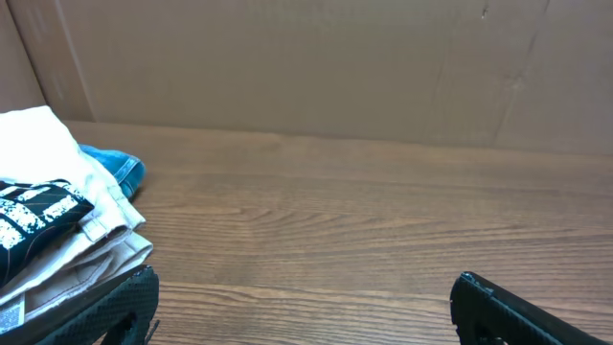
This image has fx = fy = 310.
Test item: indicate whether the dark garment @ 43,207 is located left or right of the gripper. left
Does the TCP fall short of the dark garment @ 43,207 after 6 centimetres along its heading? Yes.
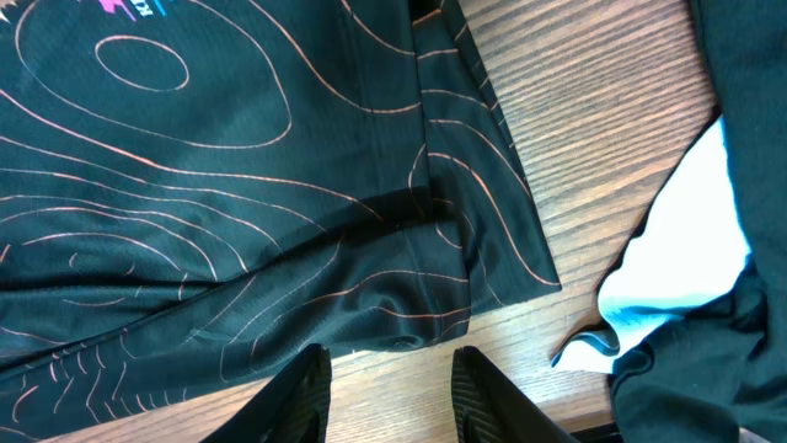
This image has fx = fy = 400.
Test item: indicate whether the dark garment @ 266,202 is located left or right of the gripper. left
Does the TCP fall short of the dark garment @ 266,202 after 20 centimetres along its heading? No.
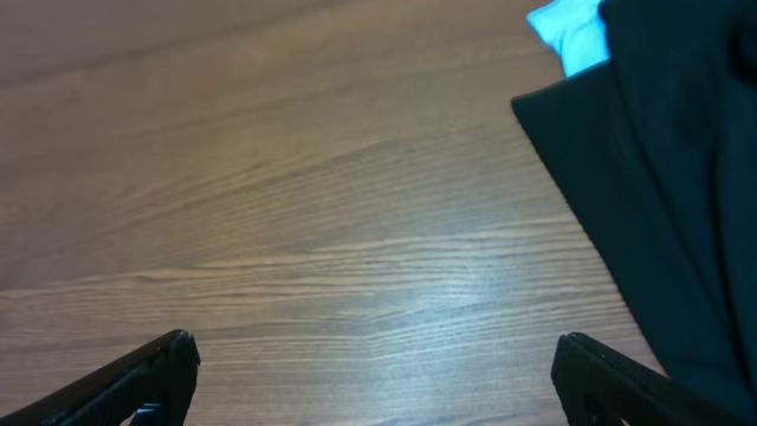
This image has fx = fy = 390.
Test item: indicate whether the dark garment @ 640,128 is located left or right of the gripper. right
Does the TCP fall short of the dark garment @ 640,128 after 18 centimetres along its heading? Yes.
